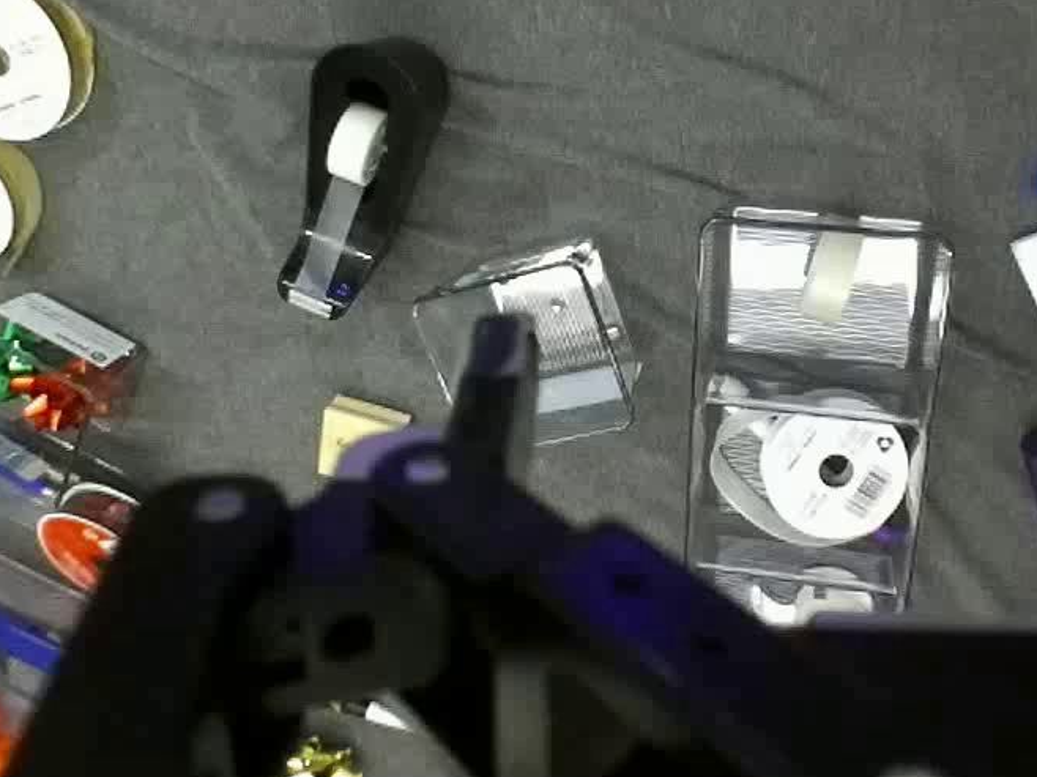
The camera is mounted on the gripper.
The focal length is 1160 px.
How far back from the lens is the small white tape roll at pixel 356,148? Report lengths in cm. 62.1 cm
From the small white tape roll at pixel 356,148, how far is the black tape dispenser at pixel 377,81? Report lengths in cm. 4.0 cm
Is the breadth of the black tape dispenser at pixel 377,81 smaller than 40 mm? no
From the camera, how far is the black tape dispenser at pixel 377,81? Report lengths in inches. 23.9 in
